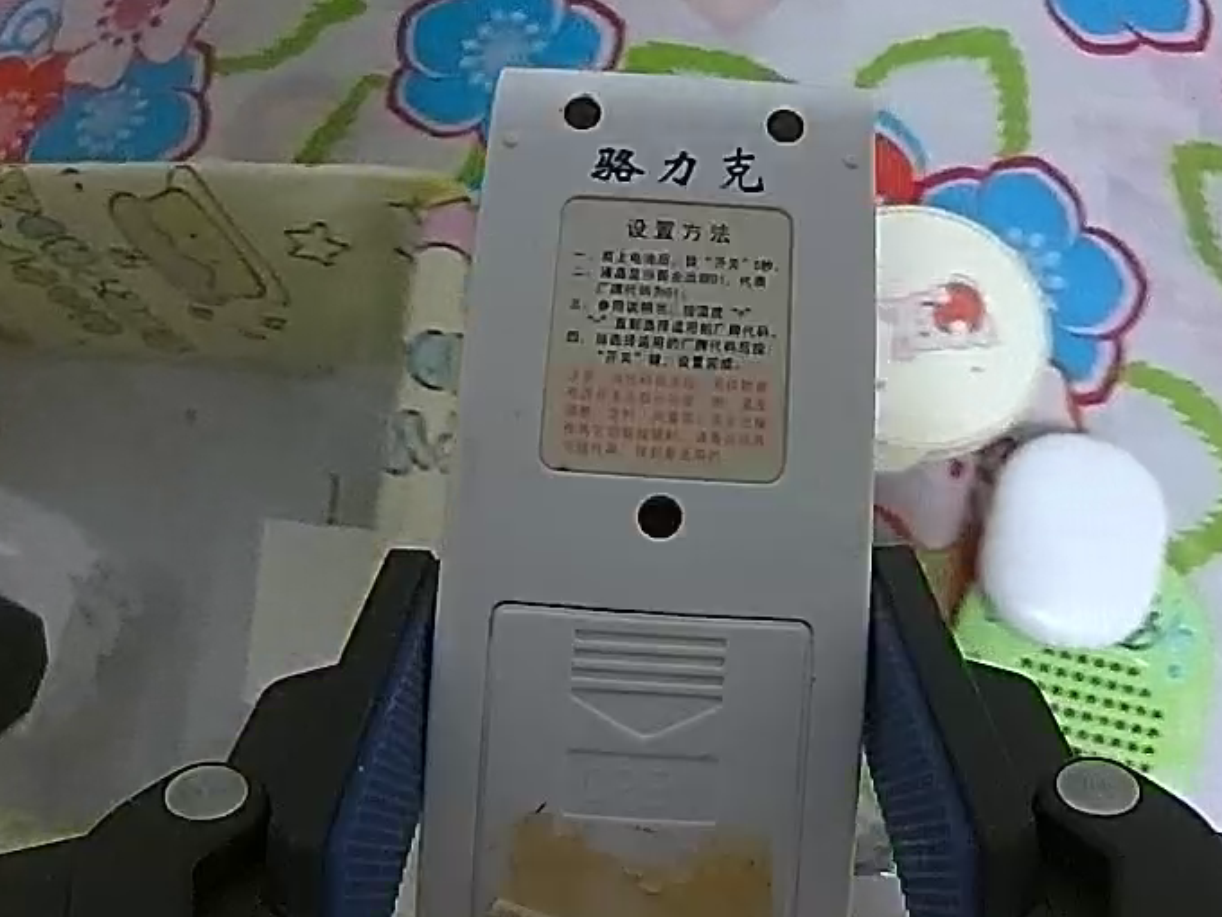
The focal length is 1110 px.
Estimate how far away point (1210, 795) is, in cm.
24.2
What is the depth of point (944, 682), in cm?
9.3
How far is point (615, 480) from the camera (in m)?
0.110
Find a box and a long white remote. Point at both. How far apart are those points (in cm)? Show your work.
Box: at (193, 355), depth ~ 27.7 cm
Long white remote: at (653, 574), depth ~ 10.7 cm
Gap across the image ~ 12.2 cm
Depth gap = 27.7 - 10.7 = 17.0 cm
Distance = sqrt(gap across the image**2 + depth gap**2) = sqrt(12.2**2 + 17.0**2) = 20.9 cm
